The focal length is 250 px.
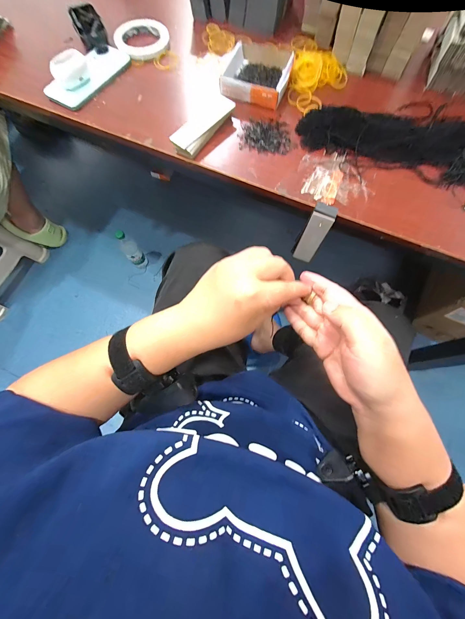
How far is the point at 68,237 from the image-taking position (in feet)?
3.944

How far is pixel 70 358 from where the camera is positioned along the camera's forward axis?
0.269m

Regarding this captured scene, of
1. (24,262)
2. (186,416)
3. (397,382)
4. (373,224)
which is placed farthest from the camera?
(24,262)

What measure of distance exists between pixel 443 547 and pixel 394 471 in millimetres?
65

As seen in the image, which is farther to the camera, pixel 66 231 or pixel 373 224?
pixel 66 231

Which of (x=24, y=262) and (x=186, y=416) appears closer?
(x=186, y=416)

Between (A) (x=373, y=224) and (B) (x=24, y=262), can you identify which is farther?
(B) (x=24, y=262)

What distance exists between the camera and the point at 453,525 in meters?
0.201

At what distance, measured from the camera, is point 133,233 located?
135.3 cm

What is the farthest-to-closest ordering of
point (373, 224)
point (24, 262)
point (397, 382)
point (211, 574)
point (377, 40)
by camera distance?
1. point (24, 262)
2. point (377, 40)
3. point (373, 224)
4. point (397, 382)
5. point (211, 574)

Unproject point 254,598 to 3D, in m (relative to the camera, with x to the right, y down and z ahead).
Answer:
(0.012, 0.162, 0.139)

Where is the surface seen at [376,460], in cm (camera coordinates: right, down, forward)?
(12.9, 13.5, 22.2)

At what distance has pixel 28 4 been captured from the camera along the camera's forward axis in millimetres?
706

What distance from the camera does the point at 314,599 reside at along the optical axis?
0.140m

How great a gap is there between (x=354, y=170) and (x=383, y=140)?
7.2cm

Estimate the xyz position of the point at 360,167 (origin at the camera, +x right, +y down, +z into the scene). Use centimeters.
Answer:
(20.5, -22.8, 39.9)

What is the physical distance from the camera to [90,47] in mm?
490

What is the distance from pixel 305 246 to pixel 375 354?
0.932ft

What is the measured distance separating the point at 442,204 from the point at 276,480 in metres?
0.446

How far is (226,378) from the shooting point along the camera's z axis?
0.395 m

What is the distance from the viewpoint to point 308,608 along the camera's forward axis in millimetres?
134

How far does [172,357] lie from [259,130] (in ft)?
1.331
